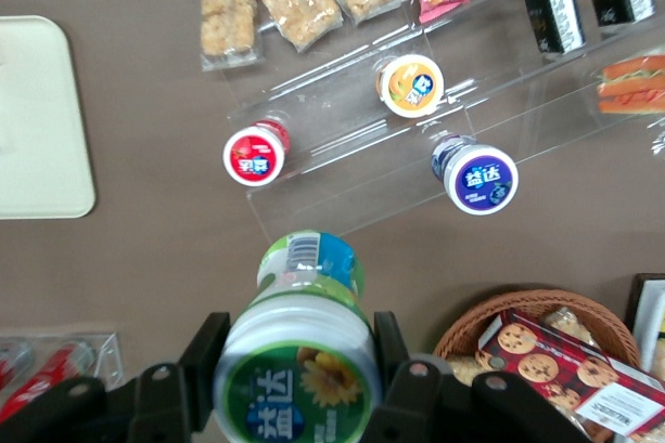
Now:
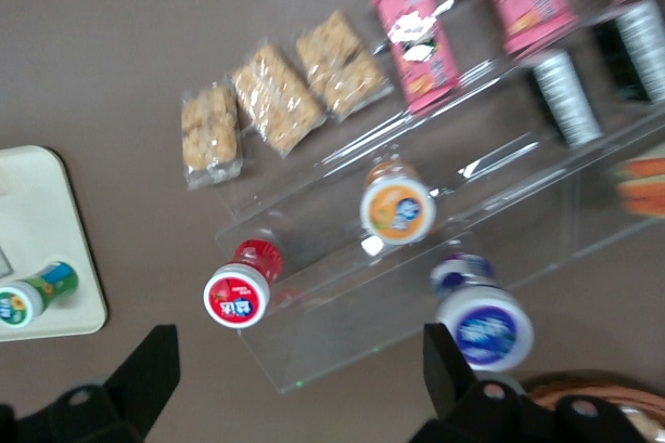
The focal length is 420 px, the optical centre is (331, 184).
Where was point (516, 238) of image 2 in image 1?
hidden
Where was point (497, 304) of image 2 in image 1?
[496, 155]
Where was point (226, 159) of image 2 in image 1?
[244, 45]
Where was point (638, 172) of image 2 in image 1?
[609, 76]
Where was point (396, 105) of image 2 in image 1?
[404, 21]
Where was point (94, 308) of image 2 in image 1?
[82, 191]
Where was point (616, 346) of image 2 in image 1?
[559, 262]
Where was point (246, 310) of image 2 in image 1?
[263, 168]
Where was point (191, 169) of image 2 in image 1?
[207, 53]
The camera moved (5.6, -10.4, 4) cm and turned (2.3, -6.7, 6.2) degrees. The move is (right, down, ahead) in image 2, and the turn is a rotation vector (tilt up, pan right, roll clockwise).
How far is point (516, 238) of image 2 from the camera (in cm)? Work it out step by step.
Same point in image 1: hidden, so can't triangulate
Estimated depth ≈ 48.9 cm
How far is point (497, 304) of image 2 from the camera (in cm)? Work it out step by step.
Same point in image 1: (496, 155)
Lens distortion: small
Corrected for the turn = (496, 155) rotated by (-2.3, 6.7, -6.2) degrees = (552, 149)
Disparity in y = 149 − 304 = -155 px
Pixels from centre = 149 − 184 = -35 px
Depth = (focal length × move down − pixels from centre × move ahead) ÷ disparity = (420 × (-10.4) − (-35) × 4) ÷ (-155) = (-4368 − (-140)) ÷ (-155) = -4228 ÷ (-155) = 27.3 cm
